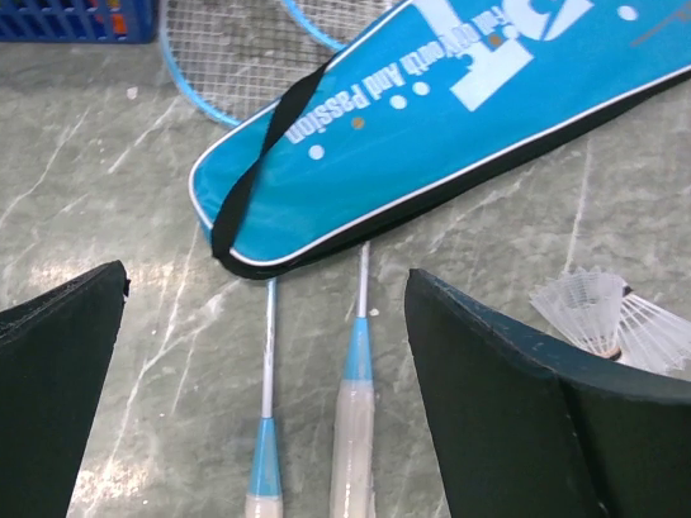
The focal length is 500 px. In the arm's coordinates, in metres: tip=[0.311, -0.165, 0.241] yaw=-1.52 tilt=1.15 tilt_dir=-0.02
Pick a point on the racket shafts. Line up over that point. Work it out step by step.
Racket shafts: pixel (270, 353)
Where the gripper would land: (233, 319)
Offset right in the picture ≈ 0.027 m
Offset up in the picture ≈ -0.024 m
Picture right, in the arm's axes = (cos(yaw), sin(yaw)) = (cos(-1.52), sin(-1.52)) = (0.051, -0.999)
Picture up, in the arm's axes = (-sin(yaw), cos(yaw)) = (0.999, 0.051)
Move = offset right × picture right + offset up × picture up = 0.027 × (0.051, -0.999) + (-0.024) × (0.999, 0.051) = (-0.023, -0.028) m
New position = tip + move = (0.311, -0.165) + (-0.023, -0.028) = (0.288, -0.193) m
Distance to move = √((-0.023)² + (-0.028)²) = 0.036 m
Lined up before moving (within 0.02 m)? 0.036 ≥ 0.02, so no
